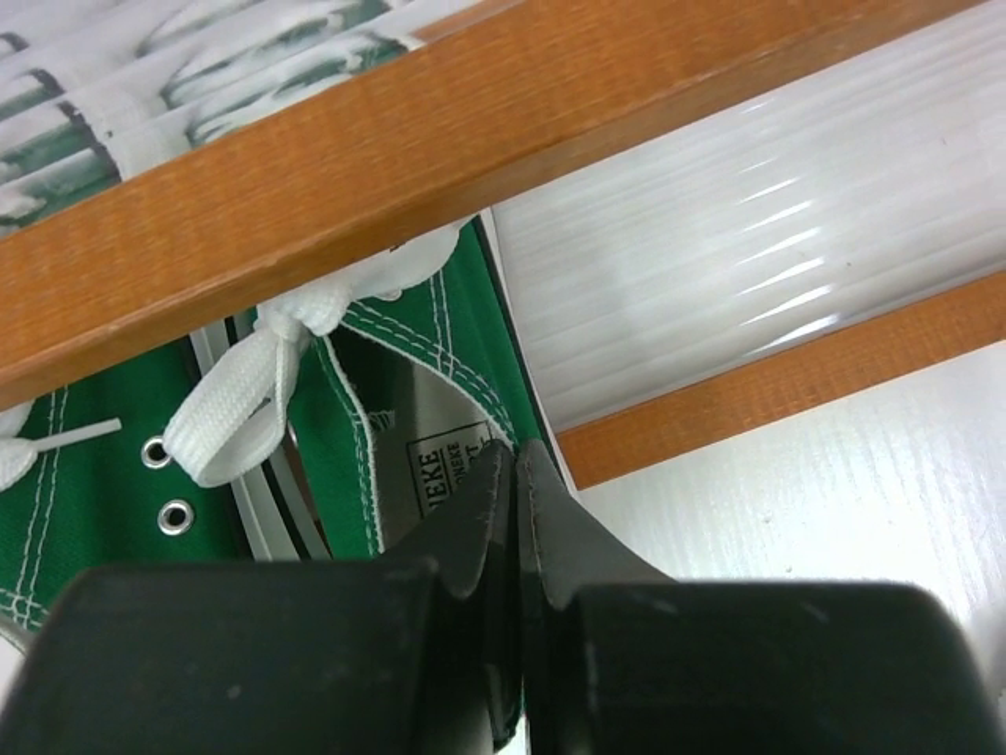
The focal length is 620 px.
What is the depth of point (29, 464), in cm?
13.1
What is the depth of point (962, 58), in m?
0.21
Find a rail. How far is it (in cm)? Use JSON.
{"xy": [473, 128], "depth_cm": 7.3}
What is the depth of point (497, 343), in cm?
15.5
